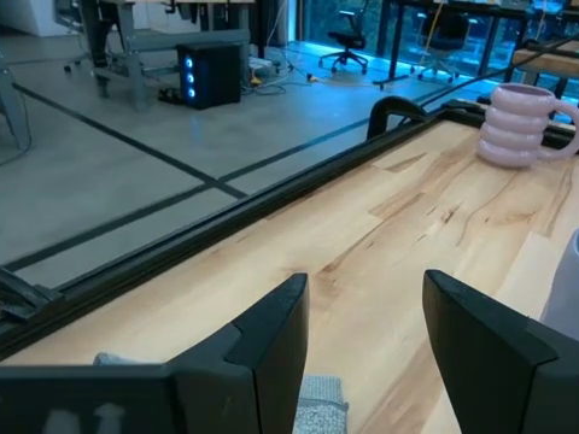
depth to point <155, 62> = 3.69 m
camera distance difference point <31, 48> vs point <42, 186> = 2.89 m
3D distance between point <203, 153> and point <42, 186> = 0.89 m
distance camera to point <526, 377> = 0.06 m
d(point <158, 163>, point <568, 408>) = 2.60 m
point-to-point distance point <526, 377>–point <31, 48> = 6.29 m
